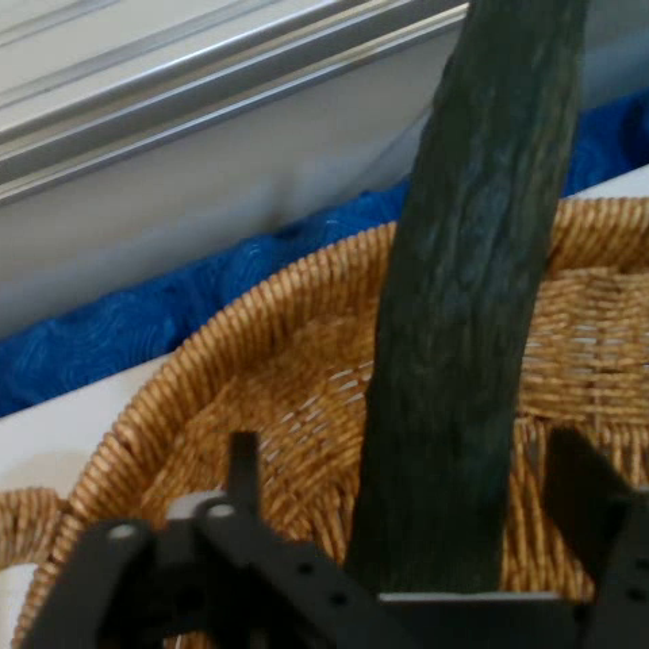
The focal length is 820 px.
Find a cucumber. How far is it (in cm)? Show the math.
Position in the image: (480, 271)
Opposite edges: (385, 279), (534, 304)
Span in the image = sqrt((534 - 385)^2 + (304 - 279)^2) = 151 px
True span: about 3.4 cm
Distance = focal length * true span / span in the image = 820 * 3.4 / 151 = 18.5 cm
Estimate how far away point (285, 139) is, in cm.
47.0
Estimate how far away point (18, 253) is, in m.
0.479
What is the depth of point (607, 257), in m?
0.226
